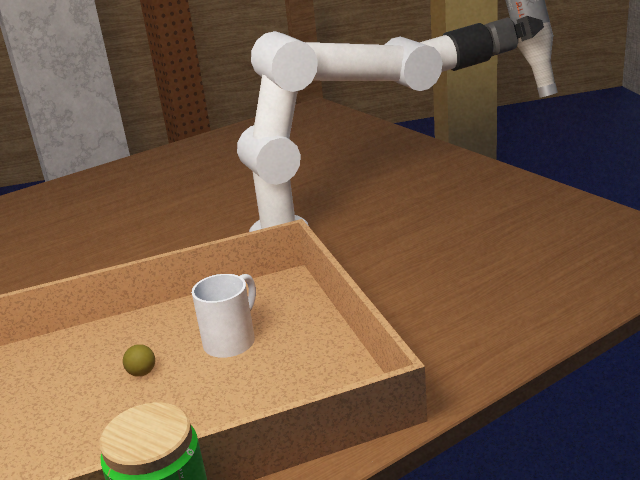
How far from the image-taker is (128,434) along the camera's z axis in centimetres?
67.5

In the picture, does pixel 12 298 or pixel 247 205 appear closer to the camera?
pixel 12 298

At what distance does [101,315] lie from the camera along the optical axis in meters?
1.103

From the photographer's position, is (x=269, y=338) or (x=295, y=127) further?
(x=295, y=127)

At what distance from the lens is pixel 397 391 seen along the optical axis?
0.823 m

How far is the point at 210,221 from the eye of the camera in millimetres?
1356

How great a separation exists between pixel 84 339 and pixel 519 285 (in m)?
0.600

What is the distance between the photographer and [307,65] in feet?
3.637

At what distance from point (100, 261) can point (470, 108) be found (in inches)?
81.48

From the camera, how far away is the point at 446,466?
1849 millimetres

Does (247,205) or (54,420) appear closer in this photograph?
(54,420)

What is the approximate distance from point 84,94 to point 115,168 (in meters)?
1.245

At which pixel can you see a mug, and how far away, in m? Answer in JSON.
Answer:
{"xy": [225, 316], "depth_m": 0.966}

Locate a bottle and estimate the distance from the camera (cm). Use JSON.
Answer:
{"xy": [536, 44], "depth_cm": 128.6}

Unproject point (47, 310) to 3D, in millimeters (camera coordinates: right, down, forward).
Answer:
(-373, 97, 1072)

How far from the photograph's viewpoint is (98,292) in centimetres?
108.7

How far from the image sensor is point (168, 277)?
111.4cm

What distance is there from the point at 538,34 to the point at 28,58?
1.890 m

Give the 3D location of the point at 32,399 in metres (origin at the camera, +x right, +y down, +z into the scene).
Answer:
(-0.352, 0.195, 0.957)
